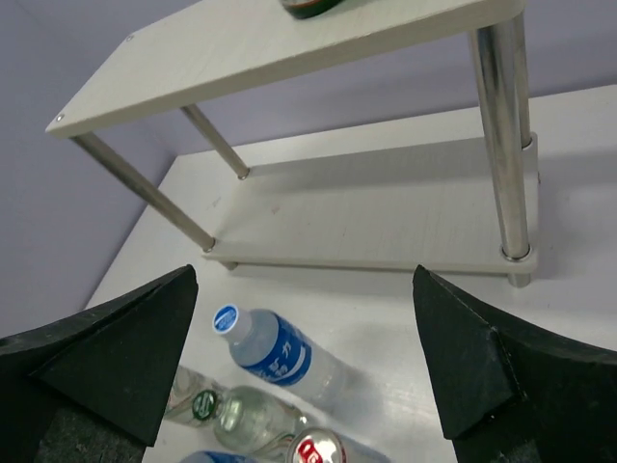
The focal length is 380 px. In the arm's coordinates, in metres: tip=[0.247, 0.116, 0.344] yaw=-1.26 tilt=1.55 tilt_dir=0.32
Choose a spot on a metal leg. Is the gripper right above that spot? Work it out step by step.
Metal leg: pixel (492, 42)
Spot straight below the gripper: (463, 431)
Gap right in the picture ≈ 0.106 m
Gap up in the picture ≈ 0.148 m
Picture right, in the arm's axes = (cos(yaw), sin(yaw)) = (cos(-1.26), sin(-1.26)) = (0.306, -0.952)
Picture up, in the arm's axes = (-sin(yaw), cos(yaw)) = (0.952, 0.306)
Move = gap right · picture right + gap up · picture up = 0.106 · (0.306, -0.952) + 0.148 · (0.952, 0.306) = (0.173, -0.056) m
New position = tip + move = (0.247, 0.116) + (0.173, -0.056) = (0.420, 0.060) m
Distance to move = √(0.173² + (-0.056)²) = 0.182 m
Lined up (within 0.02 m)? 0.182 ≥ 0.02, so no
